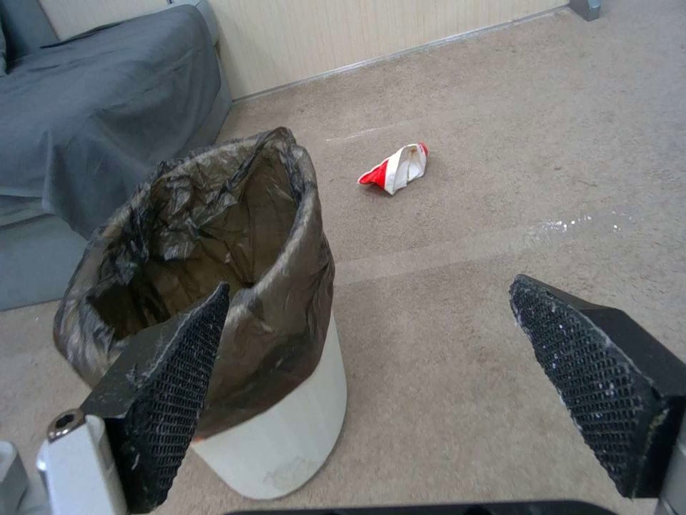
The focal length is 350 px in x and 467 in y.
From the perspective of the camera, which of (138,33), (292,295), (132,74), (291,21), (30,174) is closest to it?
(292,295)

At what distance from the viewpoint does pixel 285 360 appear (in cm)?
33.2

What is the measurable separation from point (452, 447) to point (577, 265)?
1.061ft

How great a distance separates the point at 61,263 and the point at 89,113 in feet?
0.94

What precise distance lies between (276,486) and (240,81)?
4.225 feet

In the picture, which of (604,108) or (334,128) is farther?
(334,128)

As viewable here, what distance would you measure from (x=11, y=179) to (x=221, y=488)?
0.59 metres

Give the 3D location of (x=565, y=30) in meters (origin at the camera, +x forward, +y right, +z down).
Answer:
(1.100, 0.709, -0.556)

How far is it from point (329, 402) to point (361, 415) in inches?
3.38

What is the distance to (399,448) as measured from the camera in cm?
46.5

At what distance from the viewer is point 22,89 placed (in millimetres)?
830

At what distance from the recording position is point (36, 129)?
618 mm

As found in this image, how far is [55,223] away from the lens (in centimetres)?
70.1

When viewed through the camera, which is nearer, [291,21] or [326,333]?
[326,333]

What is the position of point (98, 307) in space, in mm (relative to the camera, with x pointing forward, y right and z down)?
(324, -231, 31)

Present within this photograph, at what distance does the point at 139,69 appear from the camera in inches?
32.01

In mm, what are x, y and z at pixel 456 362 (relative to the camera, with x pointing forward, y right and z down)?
(519, 169, 111)

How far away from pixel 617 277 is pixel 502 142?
0.38m

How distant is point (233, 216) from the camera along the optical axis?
49.3 cm

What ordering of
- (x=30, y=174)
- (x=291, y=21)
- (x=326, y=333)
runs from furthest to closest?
(x=291, y=21) > (x=30, y=174) > (x=326, y=333)

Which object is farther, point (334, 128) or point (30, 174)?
point (334, 128)

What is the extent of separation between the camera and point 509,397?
0.47m

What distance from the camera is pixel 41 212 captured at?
68.1 cm
